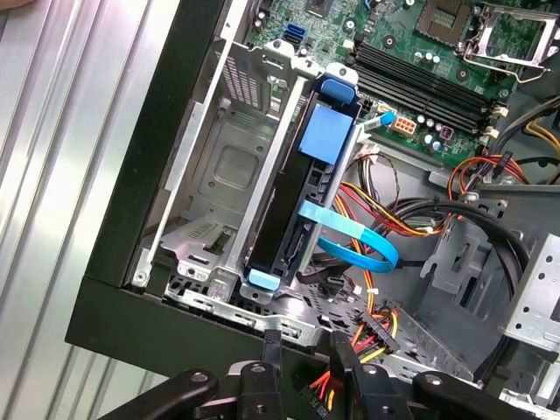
In camera coordinates, the loose power connector at <372, 331> has a depth of 17.8 centimetres.
The disk at <297, 197> and the loose power connector at <372, 331> sit about 8.0 centimetres from each other.
Out of the disk at <297, 197> and pixel <191, 198>, the one further from the camera is pixel <191, 198>.
Between pixel <150, 194> and pixel <56, 294>, the object deeper in the scene is pixel <56, 294>.
Taking depth into account, pixel <228, 260> and pixel <168, 36> are 11.2 centimetres apart.
The direct distance between pixel <191, 198> and pixel <56, 294> works out to 16.8 centimetres.
Depth comparison of pixel <168, 36> and pixel <228, 260>: the farther is pixel <228, 260>.
